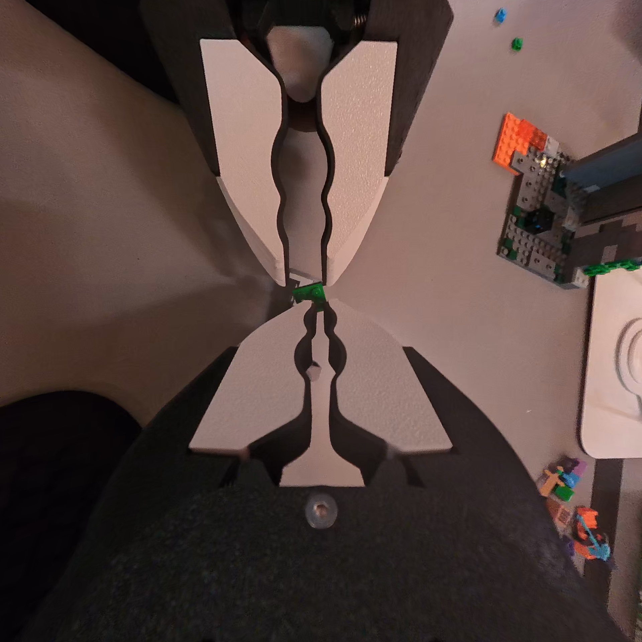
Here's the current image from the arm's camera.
depth at the lego build located at (x=542, y=222):
24.2 cm
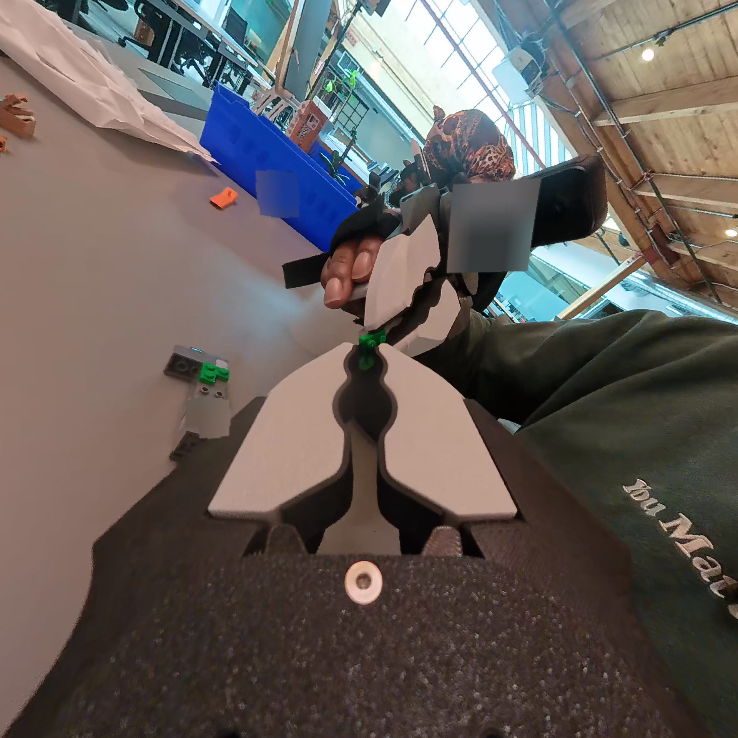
depth at the point at (x=102, y=266):
21.3 cm
